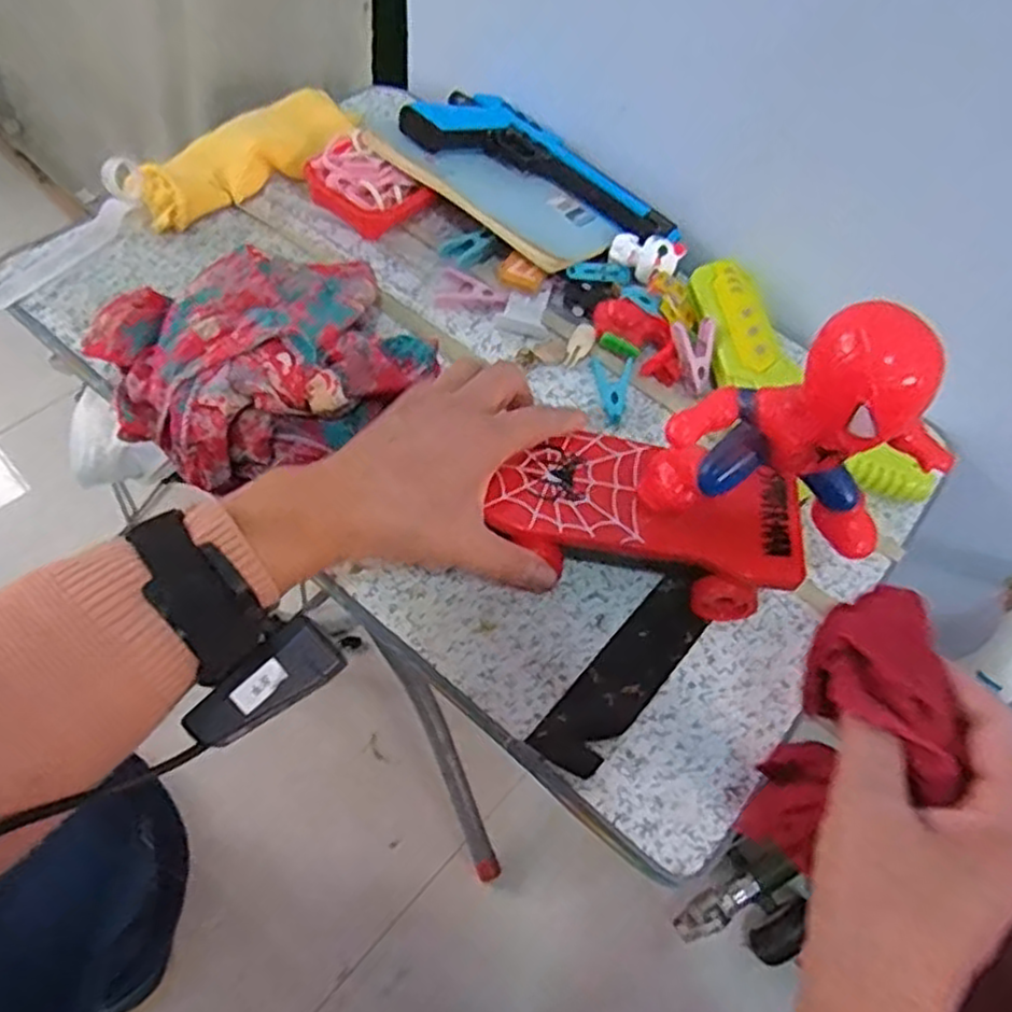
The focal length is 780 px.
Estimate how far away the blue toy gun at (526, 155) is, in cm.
61.8
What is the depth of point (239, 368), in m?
0.427
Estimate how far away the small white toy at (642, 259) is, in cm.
59.1
